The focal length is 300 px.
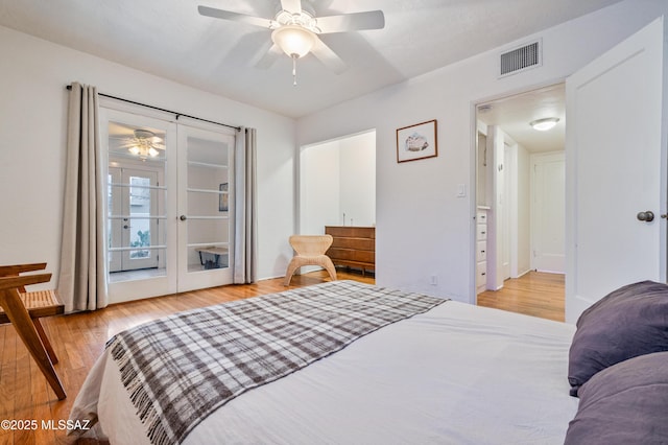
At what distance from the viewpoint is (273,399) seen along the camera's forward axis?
0.69 m

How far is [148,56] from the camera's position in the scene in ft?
9.73

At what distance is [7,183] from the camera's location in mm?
2584

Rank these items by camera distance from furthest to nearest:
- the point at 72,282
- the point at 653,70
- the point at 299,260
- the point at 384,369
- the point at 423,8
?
the point at 299,260 → the point at 72,282 → the point at 423,8 → the point at 653,70 → the point at 384,369

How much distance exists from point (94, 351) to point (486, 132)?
4760 mm

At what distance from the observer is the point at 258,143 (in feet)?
14.3

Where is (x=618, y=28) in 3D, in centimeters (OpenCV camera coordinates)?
(208, -142, 218)

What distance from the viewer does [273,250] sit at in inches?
181

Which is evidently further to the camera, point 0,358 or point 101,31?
point 101,31

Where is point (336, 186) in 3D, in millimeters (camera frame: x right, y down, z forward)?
(52, -713, 5891)

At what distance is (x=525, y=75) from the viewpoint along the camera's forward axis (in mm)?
2623

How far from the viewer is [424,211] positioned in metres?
3.29

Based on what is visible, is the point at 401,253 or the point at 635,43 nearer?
the point at 635,43

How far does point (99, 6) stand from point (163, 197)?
6.14 ft

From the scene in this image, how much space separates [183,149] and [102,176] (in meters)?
0.91

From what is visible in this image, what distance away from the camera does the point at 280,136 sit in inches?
183

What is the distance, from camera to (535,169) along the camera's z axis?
574 cm

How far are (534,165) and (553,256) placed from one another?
1753mm

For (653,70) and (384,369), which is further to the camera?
(653,70)

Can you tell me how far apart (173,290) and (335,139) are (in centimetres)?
290

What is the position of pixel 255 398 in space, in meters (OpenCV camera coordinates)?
(-0.18, 0.41, 0.69)

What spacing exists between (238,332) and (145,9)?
101 inches

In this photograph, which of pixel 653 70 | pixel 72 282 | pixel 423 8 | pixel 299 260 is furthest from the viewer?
pixel 299 260
